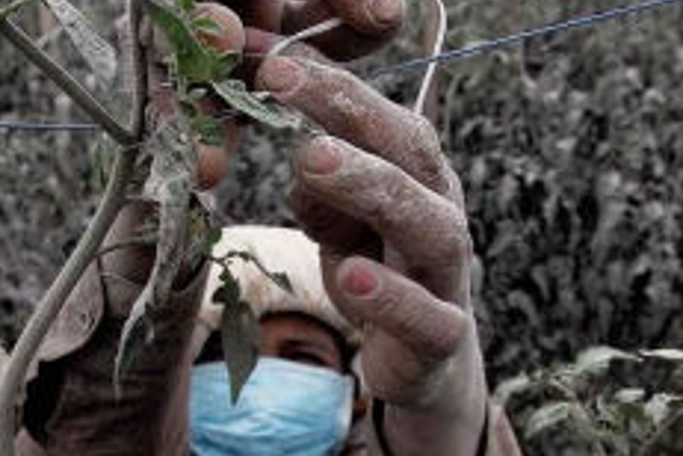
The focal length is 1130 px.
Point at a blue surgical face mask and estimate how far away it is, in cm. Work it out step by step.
Position in the image: (267, 424)
Endpoints: (190, 442), (347, 410)
Apparent size = sqrt((347 - 190)^2 + (442 - 410)^2) = 160 px
True size: about 14.7 cm
Depth = focal length * true size / apparent size = 1130 * 14.7 / 160 = 103.8 cm
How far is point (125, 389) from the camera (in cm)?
72.0
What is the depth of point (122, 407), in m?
0.729
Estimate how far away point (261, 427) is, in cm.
101.8
